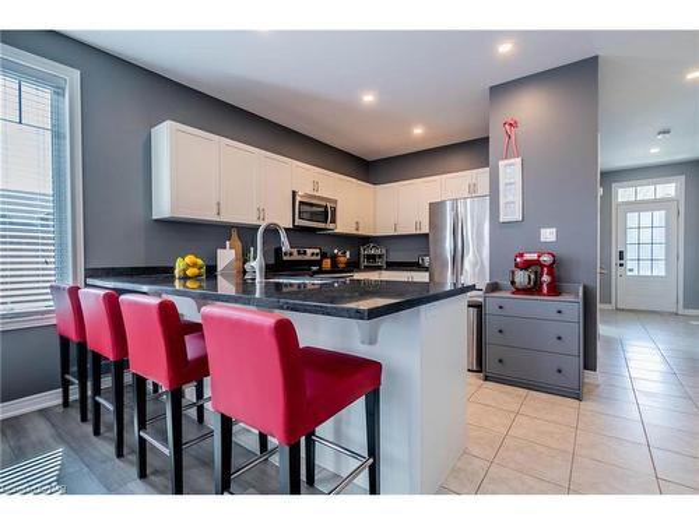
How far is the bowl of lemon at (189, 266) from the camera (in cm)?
245.1
